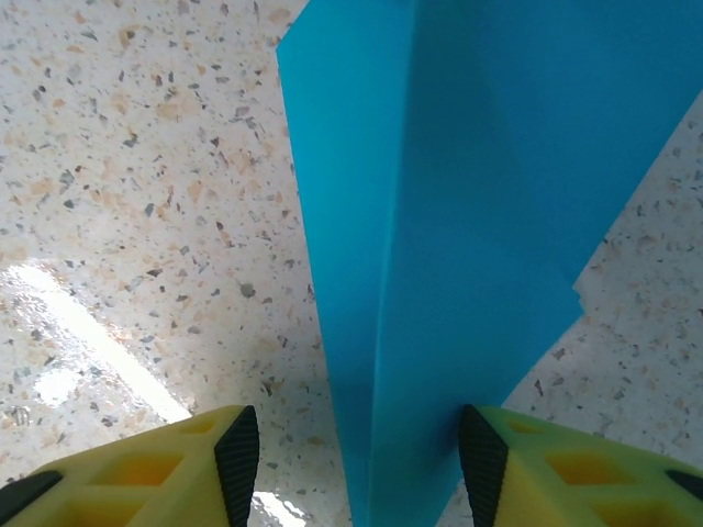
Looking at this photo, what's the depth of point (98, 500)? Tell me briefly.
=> Along the camera's viewing axis, point (98, 500) is 5.6cm out.
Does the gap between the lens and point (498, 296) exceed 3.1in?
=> yep
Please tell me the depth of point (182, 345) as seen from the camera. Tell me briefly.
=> The range from the camera to point (182, 345) is 10.5cm.
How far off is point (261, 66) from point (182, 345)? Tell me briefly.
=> The distance separating point (182, 345) and point (261, 66) is roughly 7.1cm.
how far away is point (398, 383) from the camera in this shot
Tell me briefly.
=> Point (398, 383) appears at a camera distance of 10.4cm.
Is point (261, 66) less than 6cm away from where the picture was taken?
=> nope
